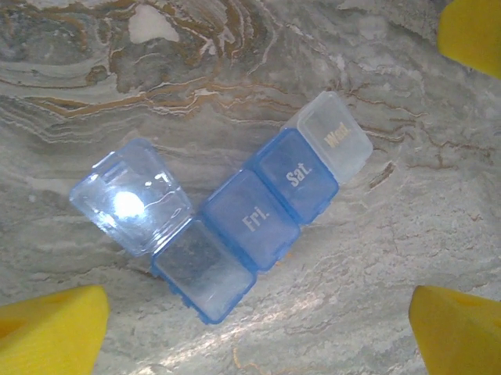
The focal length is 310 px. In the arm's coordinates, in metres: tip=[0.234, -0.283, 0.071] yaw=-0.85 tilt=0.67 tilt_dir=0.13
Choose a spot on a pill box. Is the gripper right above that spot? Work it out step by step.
Pill box: pixel (258, 215)
Going straight down, the gripper lands at: (224, 281)
Offset right in the image ≈ 0.014 m
Offset up in the image ≈ 0.026 m
Image right, in the arm's axes = (cos(yaw), sin(yaw)) = (cos(-0.85), sin(-0.85)) = (0.660, -0.751)
Image up, in the arm's axes = (-sin(yaw), cos(yaw)) = (0.751, 0.660)
Move = offset right × image right + offset up × image up = 0.014 × (0.660, -0.751) + 0.026 × (0.751, 0.660) = (0.029, 0.007) m
Target = tip + move = (0.234, -0.283) + (0.029, 0.007) = (0.263, -0.276) m
Distance to move = √(0.029² + 0.007²) = 0.030 m
Lined up (within 0.02 m)? 0.030 ≥ 0.02, so no
